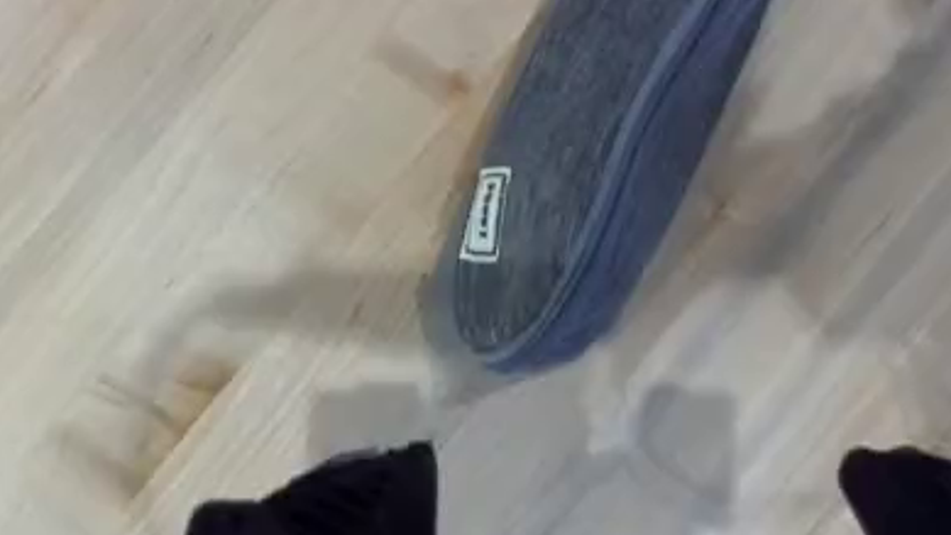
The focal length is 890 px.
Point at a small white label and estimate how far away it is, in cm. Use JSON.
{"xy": [487, 216], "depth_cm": 34.7}
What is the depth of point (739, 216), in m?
0.404
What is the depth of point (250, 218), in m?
0.391
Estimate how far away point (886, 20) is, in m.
0.407
